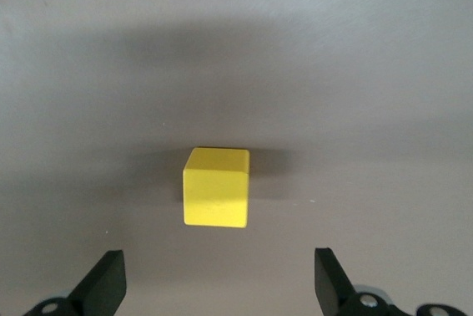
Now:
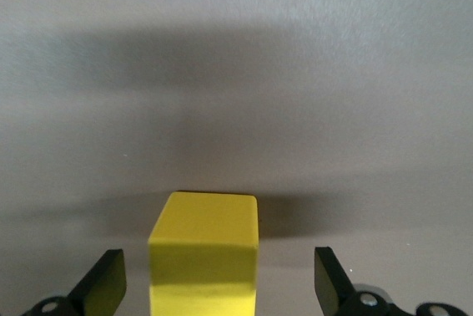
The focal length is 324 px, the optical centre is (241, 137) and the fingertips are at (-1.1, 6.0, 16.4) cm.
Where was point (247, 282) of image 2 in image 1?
[242, 196]
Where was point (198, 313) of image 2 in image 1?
[212, 216]
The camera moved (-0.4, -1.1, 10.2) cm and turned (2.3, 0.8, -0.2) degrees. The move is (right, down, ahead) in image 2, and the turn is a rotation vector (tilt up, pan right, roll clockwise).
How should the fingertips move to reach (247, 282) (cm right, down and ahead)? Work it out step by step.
In image 1: (242, 196)
Lens distortion: small
Corrected for the turn = (242, 196) rotated by (-2.3, -0.8, 0.2) degrees = (237, 210)
Parallax in y = 210 - 282 = -72 px
Pixels from centre = 210 - 137 = 73 px
Depth = (focal length × move down - pixels from centre × move ahead) / parallax = (324 × (-1.1) - 73 × 10.2) / (-72) = (-356.4 - 744.6) / (-72) = -1101 / (-72) = 15.3 cm
Right of the camera = (x - centre x) × depth / focal length = (247 - 241) × 15.3 / 324 = 0.3 cm
Down from the camera = (y - centre y) × depth / focal length = (282 - 137) × 15.3 / 324 = 6.8 cm
Offset = (right, down, depth) - fingertips = (0.3, 6.8, 15.3) - (-1.1, 6.0, 16.4) = (1.4, 0.8, -1.1) cm
Is that point where the fingertips would close? yes
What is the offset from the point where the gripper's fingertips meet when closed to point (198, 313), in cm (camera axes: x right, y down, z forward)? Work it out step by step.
In image 1: (212, 216)
Lens distortion: small
Corrected for the turn = (212, 216) rotated by (-2.3, -0.8, 0.2) degrees = (207, 230)
Parallax in y = 230 - 313 = -83 px
Pixels from centre = 230 - 137 = 93 px
Depth = (focal length × move down - pixels from centre × move ahead) / parallax = (324 × (-1.1) - 93 × 10.2) / (-83) = (-356.4 - 948.6) / (-83) = -1305 / (-83) = 15.7 cm
Right of the camera = (x - centre x) × depth / focal length = (198 - 241) × 15.7 / 324 = -2.1 cm
Down from the camera = (y - centre y) × depth / focal length = (313 - 137) × 15.7 / 324 = 8.5 cm
Offset = (right, down, depth) - fingertips = (-2.1, 8.5, 15.7) - (-1.1, 6.0, 16.4) = (-1.0, 2.5, -0.7) cm
Is that point where the fingertips would close? no
